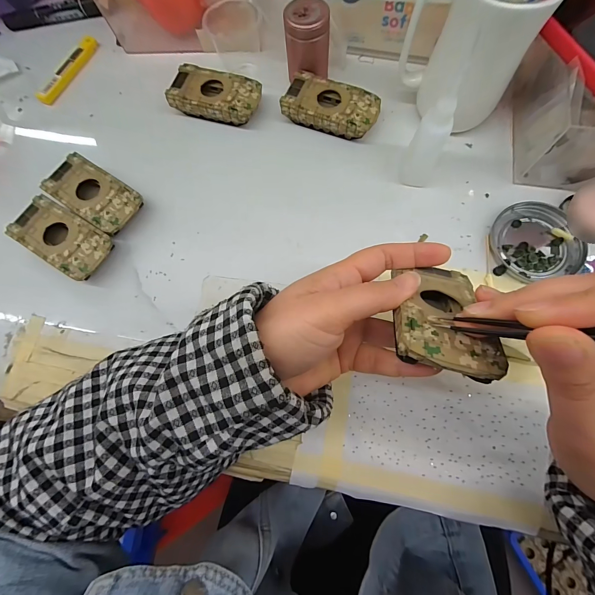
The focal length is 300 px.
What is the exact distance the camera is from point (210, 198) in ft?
1.023

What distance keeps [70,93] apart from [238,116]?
0.222 m

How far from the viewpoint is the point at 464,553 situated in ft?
1.175

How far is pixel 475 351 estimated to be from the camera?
146 millimetres

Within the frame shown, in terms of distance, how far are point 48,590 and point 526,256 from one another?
419 mm

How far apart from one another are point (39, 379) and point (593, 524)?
40.2cm

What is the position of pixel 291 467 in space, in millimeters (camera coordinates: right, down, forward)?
(-5, 134, 240)

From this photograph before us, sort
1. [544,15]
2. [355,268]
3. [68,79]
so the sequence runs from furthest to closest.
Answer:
[68,79]
[544,15]
[355,268]

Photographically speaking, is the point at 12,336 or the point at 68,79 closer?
the point at 12,336

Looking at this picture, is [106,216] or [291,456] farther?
[106,216]

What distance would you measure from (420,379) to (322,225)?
16.9cm

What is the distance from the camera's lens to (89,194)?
29.4cm

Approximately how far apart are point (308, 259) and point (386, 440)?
0.170 m

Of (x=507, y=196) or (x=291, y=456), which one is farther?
(x=507, y=196)

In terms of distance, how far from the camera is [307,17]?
289mm

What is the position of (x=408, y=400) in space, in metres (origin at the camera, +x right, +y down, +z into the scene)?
(0.091, 0.084, 0.251)

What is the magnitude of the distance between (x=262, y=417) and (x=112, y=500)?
0.116m

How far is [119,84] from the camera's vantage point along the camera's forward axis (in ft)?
1.202

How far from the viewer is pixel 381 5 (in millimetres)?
308

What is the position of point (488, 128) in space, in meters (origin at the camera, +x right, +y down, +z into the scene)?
(0.200, -0.177, 0.318)

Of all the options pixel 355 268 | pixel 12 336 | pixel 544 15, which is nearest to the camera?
pixel 355 268

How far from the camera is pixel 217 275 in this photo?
0.952 feet

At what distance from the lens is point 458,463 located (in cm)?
23.5
